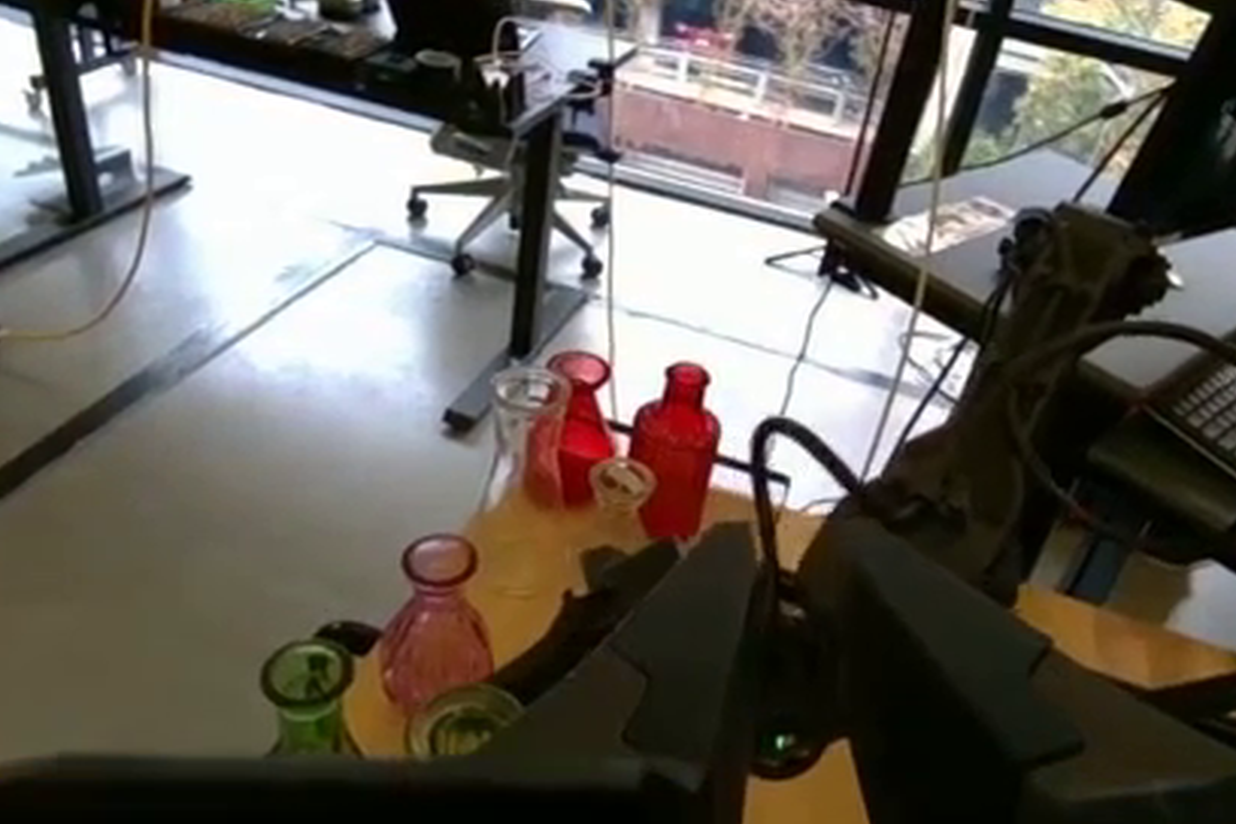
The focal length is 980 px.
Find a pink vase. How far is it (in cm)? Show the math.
Position in the image: (437, 628)
Opposite edges: (382, 634), (484, 618)
Size in pixels = √((484 − 382)² + (634 − 618)²) = 103 px
True size ≈ 5.3 cm
Depth = focal length × true size ÷ size in pixels = 980 × 5.3 ÷ 103 = 50.4 cm
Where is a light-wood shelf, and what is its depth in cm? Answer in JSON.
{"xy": [513, 561], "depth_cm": 63.8}
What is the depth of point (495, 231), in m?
3.151
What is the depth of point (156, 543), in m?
1.884
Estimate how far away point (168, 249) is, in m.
2.770
